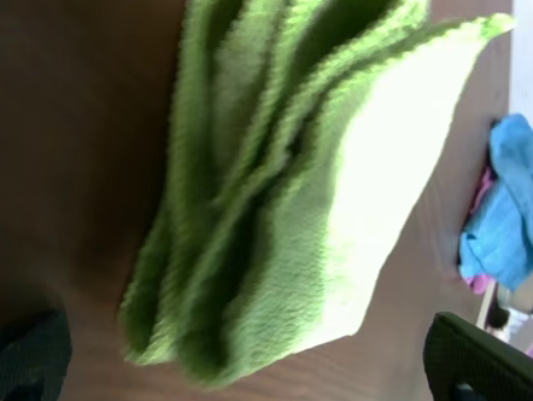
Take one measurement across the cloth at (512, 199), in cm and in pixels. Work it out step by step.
Actual span ≈ 23.6 cm
Edges: (492, 275), (531, 128)
Apparent span = √((531 − 492)² + (275 − 128)²) = 152 px
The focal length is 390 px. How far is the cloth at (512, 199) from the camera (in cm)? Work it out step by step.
Distance = focal length × actual span / apparent span = 390 × 23.6 / 152 = 60.6 cm
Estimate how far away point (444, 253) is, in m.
0.479
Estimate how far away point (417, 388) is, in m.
0.555
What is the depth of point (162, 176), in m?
0.114
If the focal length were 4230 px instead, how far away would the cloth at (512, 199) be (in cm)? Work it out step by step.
Distance = focal length × actual span / apparent span = 4230 × 23.6 / 152 = 656.8 cm
